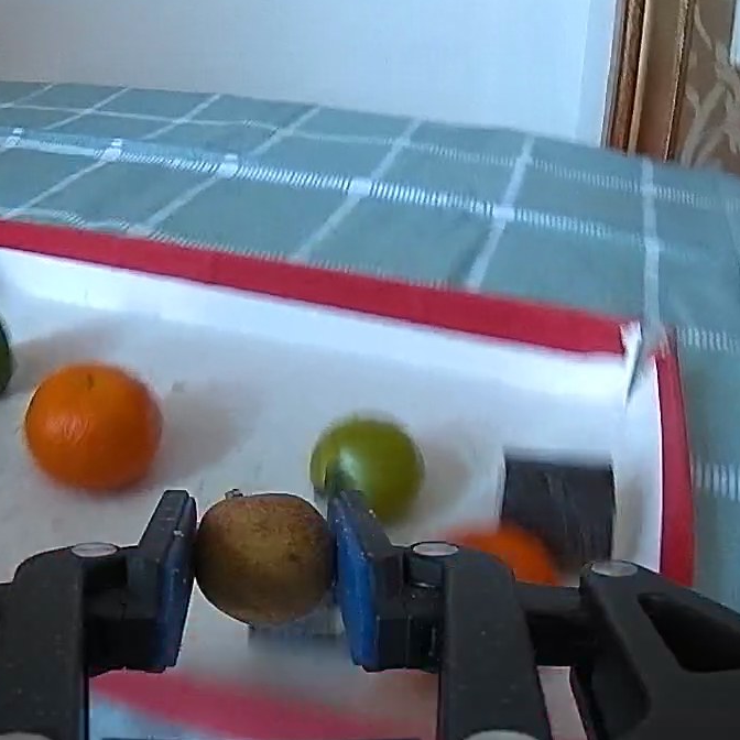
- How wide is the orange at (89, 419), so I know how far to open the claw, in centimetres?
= 4.2
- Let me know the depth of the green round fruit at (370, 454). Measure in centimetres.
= 23.4
